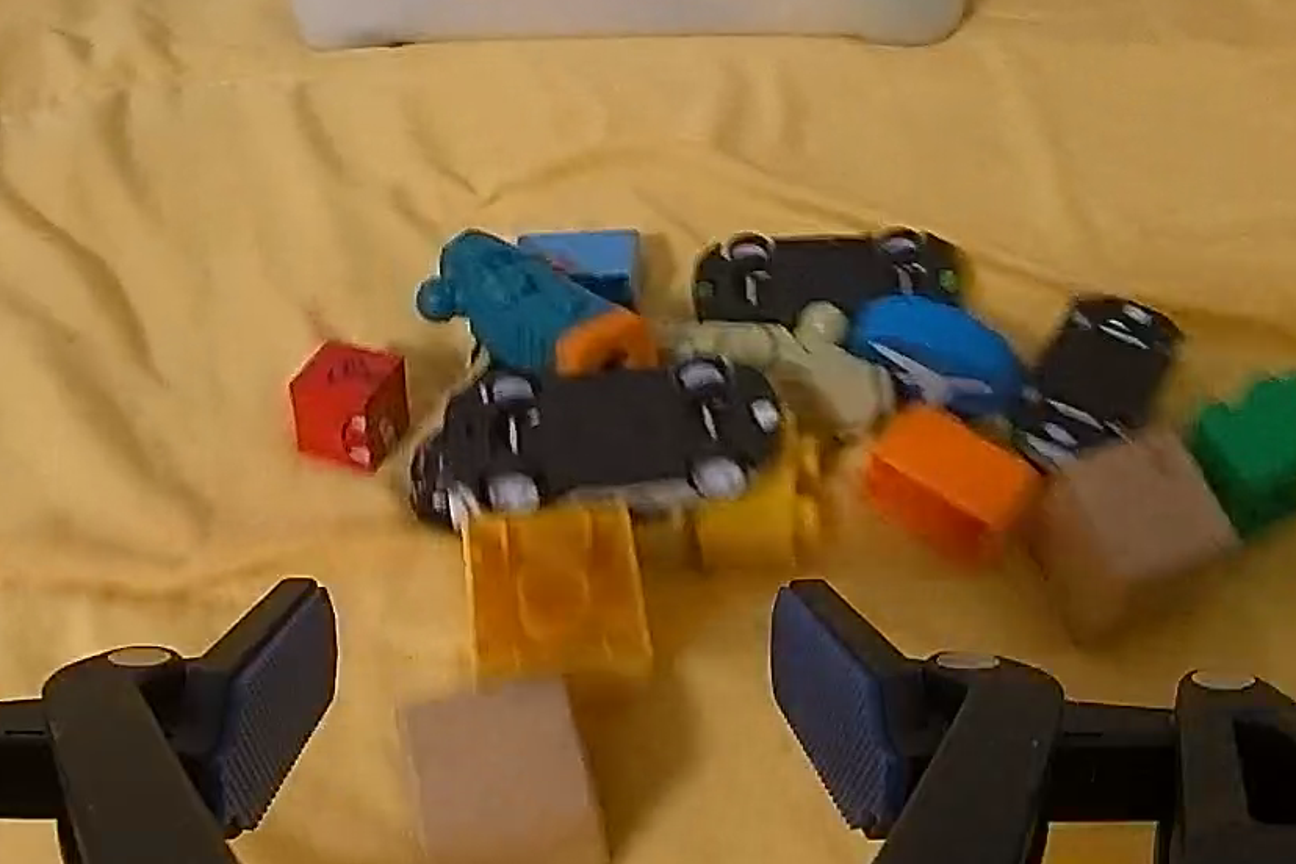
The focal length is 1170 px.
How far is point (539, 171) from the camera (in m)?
0.332
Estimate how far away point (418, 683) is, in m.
0.222
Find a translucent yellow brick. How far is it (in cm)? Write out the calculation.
Location: (554, 576)
Opposite edges: (470, 607), (643, 589)
Size in pixels = sqrt((643 - 470)^2 + (607 - 589)^2) = 174 px
Actual size: about 3.2 cm
Distance = focal length * actual size / size in pixels = 1170 * 3.2 / 174 = 21.5 cm
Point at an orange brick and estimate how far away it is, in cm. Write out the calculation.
Location: (946, 482)
Opposite edges: (916, 536), (975, 434)
Size in pixels = sqrt((975 - 916)^2 + (536 - 434)^2) = 118 px
Actual size: about 2.5 cm
Distance = focal length * actual size / size in pixels = 1170 * 2.5 / 118 = 24.8 cm
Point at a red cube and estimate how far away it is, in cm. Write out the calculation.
Location: (346, 404)
Opposite edges: (288, 397), (413, 416)
Size in pixels = sqrt((413 - 288)^2 + (416 - 397)^2) = 126 px
Actual size: about 2.9 cm
Distance = focal length * actual size / size in pixels = 1170 * 2.9 / 126 = 26.9 cm
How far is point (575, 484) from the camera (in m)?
0.219
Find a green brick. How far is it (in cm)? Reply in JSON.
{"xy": [1267, 451], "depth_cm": 20.7}
